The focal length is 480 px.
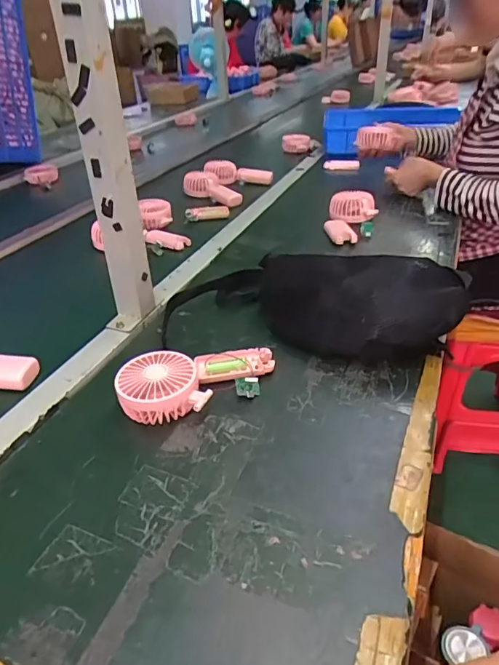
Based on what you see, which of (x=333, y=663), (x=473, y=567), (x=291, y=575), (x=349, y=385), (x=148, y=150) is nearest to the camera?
(x=333, y=663)

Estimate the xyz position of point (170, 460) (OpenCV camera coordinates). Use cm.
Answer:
(-7.8, 12.5, 47.5)

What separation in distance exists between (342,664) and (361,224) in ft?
2.41

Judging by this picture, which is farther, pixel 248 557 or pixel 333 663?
pixel 248 557

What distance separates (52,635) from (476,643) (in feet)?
2.06

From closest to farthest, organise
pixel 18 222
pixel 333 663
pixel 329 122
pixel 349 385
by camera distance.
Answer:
pixel 333 663
pixel 349 385
pixel 18 222
pixel 329 122

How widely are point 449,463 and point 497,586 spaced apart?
54.3 centimetres

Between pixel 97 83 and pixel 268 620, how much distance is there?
0.53 m

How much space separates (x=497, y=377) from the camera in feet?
4.99

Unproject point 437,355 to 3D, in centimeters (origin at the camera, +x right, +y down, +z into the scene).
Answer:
(23.2, 2.8, 59.5)

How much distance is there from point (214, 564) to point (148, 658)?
7.8 centimetres

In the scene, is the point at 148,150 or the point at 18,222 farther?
the point at 148,150

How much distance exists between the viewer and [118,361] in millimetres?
626

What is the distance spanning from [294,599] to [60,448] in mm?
273

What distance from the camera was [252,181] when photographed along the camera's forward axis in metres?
1.20

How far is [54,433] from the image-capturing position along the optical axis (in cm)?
50.8

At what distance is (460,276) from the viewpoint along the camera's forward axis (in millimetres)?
567

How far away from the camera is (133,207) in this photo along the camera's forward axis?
1.951 ft

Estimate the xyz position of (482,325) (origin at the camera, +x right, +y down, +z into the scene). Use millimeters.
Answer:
(524, -16, 1086)

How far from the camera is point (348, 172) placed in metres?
1.27

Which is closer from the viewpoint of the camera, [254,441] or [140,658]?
[140,658]

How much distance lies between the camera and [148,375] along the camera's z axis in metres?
0.51

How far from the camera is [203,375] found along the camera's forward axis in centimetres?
56.6
